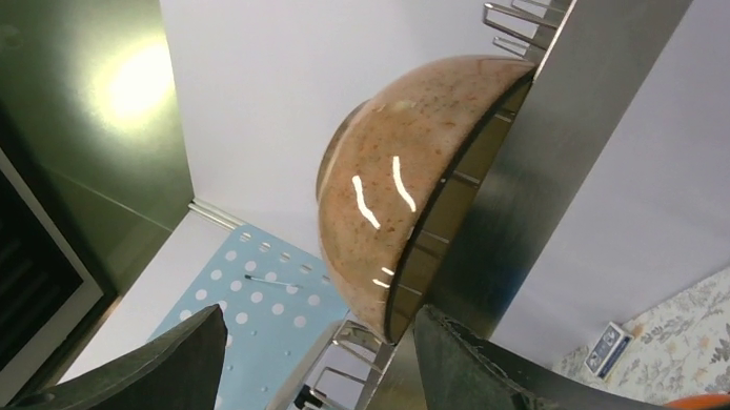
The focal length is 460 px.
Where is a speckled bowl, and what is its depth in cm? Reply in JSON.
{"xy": [400, 139], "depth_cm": 14.9}
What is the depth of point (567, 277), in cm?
75.6
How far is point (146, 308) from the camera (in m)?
1.013
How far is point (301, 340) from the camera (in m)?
0.712
